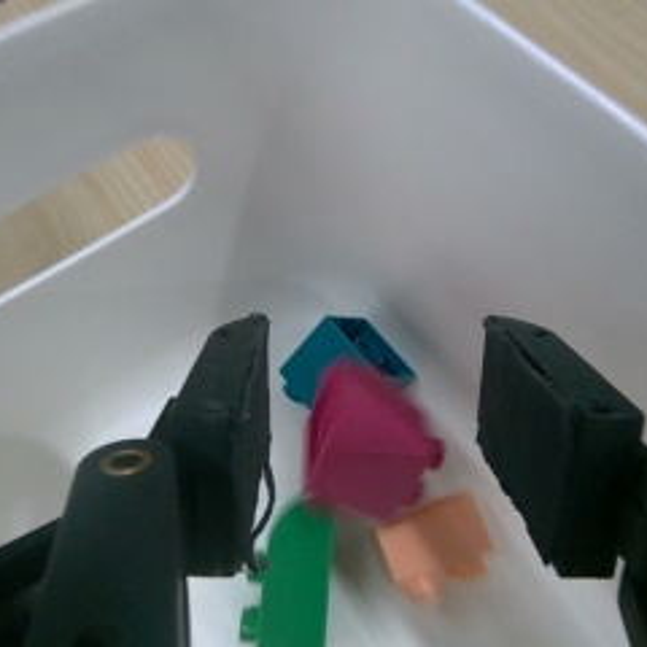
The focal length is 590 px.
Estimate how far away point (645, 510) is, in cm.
6.4
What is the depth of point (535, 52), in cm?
10.4
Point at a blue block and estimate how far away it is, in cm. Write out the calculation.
Position in the image: (343, 338)
Opposite edges: (282, 369), (387, 345)
Size in the image = √((387 − 282)² + (369 − 345)²) = 108 px
Physical size ≈ 3.8 cm
Depth = focal length × physical size / size in the image = 590 × 3.8 / 108 = 20.8 cm
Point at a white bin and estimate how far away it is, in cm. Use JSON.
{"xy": [432, 192], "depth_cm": 15.2}
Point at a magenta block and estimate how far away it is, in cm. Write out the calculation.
Position in the image: (370, 448)
Opposite edges: (357, 511), (390, 383)
Size in the image = √((390 − 357)² + (511 − 383)²) = 132 px
Physical size ≈ 3.9 cm
Depth = focal length × physical size / size in the image = 590 × 3.9 / 132 = 17.4 cm
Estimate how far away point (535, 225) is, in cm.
12.9
